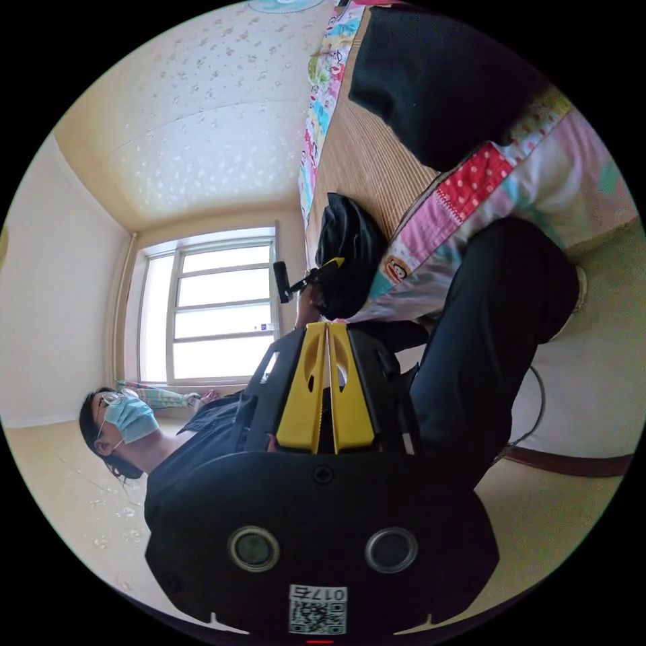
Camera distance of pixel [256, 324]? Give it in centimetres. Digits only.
220.1

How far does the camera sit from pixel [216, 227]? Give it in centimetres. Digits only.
198.2

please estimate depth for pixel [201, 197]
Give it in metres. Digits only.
1.662

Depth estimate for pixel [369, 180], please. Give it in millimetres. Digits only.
413

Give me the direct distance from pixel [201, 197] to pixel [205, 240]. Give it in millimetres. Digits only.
580

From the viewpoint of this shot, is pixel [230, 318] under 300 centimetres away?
Yes

